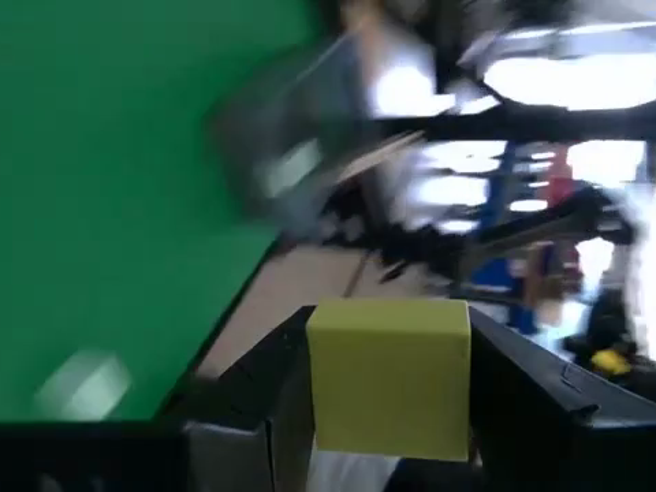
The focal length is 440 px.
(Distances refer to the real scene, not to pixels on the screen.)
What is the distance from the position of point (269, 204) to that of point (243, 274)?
3.48 inches

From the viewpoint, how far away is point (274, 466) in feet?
0.201

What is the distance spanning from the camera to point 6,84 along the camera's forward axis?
0.248 metres

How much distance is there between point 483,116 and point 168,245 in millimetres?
395

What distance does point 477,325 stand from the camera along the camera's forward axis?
0.088 m

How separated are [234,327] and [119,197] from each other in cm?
17.9

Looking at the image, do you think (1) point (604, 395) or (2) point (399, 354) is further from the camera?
(2) point (399, 354)

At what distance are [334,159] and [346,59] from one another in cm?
11.4

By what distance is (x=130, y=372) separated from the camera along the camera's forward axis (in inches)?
13.20

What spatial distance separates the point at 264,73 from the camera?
436 millimetres

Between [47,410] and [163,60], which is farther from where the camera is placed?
[163,60]

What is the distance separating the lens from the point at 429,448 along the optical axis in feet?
0.295

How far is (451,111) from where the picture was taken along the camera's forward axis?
552 mm

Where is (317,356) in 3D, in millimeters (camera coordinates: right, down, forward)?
(-2, 22, 90)

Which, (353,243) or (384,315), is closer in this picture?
(384,315)

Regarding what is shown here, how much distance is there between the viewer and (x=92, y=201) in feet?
0.978

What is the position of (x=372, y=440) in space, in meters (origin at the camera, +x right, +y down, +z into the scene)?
(0.009, 0.041, 0.092)
